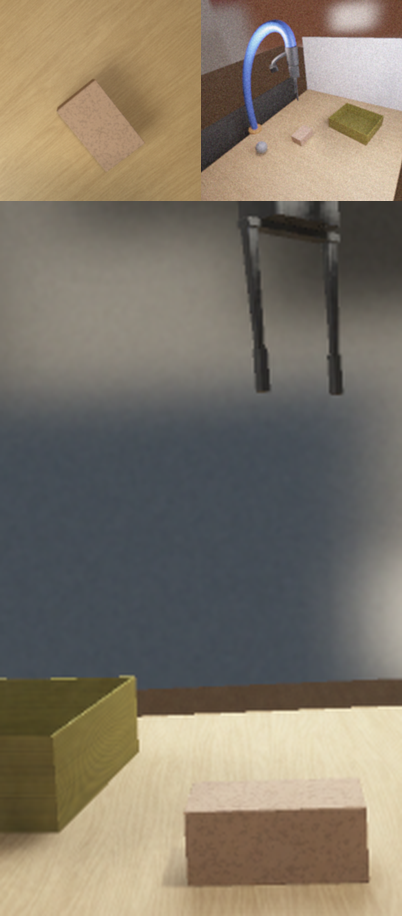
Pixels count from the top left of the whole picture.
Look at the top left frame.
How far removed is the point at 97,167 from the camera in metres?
0.500

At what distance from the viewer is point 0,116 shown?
0.473 meters

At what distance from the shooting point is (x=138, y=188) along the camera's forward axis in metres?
0.512

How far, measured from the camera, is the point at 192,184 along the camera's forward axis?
52.1 cm

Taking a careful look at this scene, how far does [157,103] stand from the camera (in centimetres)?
50.0

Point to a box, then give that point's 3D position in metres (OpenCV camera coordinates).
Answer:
[99, 125], at (-0.001, 0.038, 0.440)

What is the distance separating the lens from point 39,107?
0.479 meters
